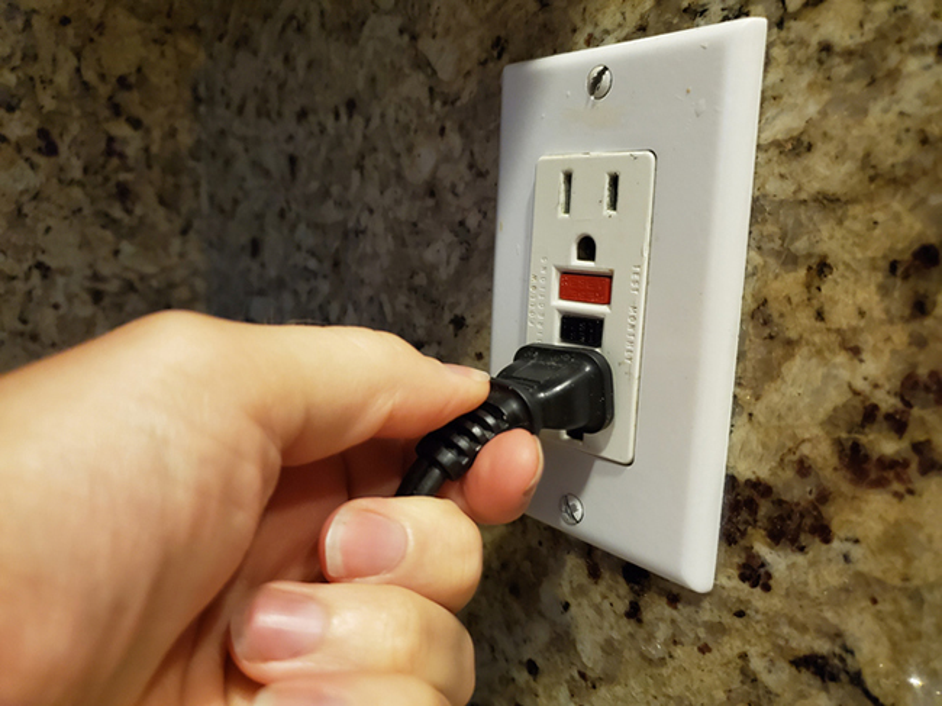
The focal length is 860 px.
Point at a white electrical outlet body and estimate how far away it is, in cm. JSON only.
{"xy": [678, 263], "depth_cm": 17.2}
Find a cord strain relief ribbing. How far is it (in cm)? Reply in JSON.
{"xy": [473, 431], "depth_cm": 17.6}
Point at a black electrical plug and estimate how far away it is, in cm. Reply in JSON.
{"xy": [518, 408], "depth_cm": 17.7}
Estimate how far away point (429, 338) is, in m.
0.24
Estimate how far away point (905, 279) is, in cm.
15.3
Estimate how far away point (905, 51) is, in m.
0.15
